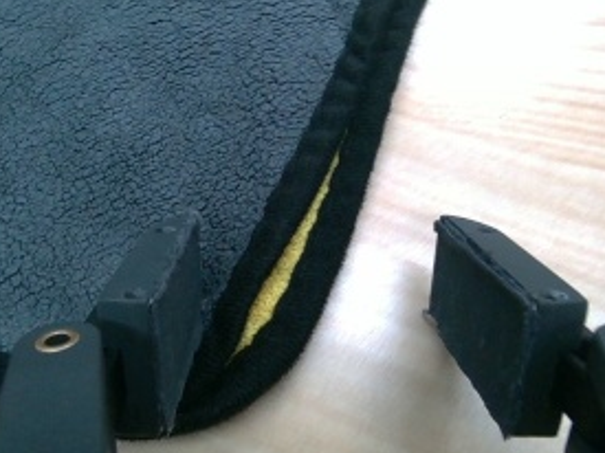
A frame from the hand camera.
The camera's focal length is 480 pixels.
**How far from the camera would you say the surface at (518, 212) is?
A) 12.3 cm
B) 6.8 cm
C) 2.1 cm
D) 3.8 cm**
A)

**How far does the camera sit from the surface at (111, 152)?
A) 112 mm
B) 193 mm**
A)

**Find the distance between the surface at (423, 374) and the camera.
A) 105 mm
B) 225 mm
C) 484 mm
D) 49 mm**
A)

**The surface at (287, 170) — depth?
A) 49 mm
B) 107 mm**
B)

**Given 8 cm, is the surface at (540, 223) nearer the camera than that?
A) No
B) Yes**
A)

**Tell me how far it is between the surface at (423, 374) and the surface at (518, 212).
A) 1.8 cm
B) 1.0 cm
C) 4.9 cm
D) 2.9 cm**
C)

